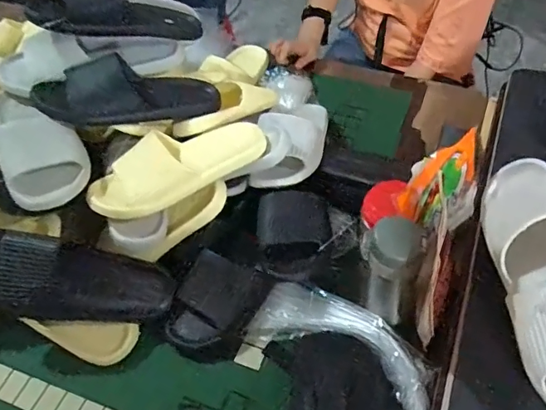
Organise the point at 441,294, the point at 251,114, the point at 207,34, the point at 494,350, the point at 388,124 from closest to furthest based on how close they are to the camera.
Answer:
1. the point at 494,350
2. the point at 441,294
3. the point at 251,114
4. the point at 388,124
5. the point at 207,34

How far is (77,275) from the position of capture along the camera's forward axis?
724 mm

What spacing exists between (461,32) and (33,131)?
2.633 ft

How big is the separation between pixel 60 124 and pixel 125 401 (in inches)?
15.73

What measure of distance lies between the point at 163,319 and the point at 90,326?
10.0 centimetres

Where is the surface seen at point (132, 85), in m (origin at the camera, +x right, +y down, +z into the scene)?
(-0.219, -0.187, 0.774)

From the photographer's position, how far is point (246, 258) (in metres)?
0.749

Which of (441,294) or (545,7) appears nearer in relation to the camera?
(441,294)

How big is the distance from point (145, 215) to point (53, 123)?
0.186 metres

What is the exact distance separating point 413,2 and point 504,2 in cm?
162.4

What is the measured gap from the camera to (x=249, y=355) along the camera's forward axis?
704mm

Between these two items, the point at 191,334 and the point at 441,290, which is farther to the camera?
the point at 191,334

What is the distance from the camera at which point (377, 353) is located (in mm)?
636

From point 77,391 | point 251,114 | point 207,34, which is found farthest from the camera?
point 207,34

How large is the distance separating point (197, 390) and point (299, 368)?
0.142 metres

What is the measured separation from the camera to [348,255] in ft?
2.481

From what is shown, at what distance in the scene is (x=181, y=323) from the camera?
2.388 feet

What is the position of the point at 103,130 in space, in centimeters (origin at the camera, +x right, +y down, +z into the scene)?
(-25.7, -11.4, 76.1)

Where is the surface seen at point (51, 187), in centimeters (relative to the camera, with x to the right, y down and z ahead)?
(-29.7, -2.4, 68.0)

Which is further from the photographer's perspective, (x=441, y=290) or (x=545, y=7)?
(x=545, y=7)

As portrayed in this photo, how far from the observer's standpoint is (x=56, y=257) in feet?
2.335

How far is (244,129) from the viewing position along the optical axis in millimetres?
736

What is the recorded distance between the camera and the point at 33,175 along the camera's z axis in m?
0.656
